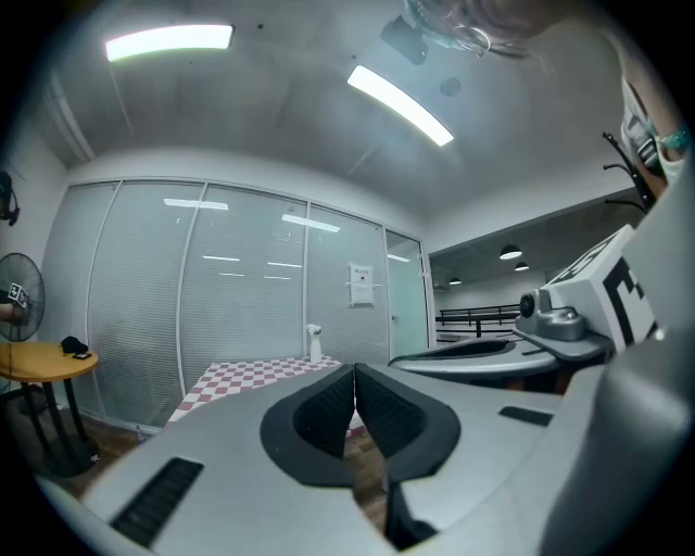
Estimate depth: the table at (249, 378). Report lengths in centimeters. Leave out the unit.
82.6
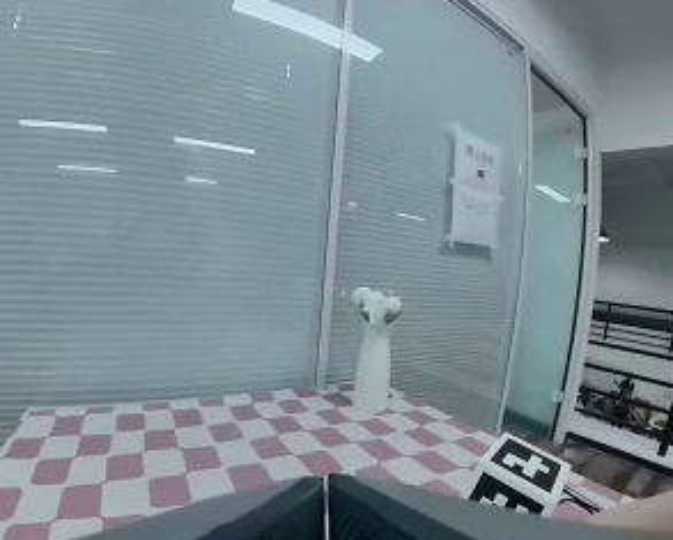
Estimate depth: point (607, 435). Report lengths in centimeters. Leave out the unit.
201.7
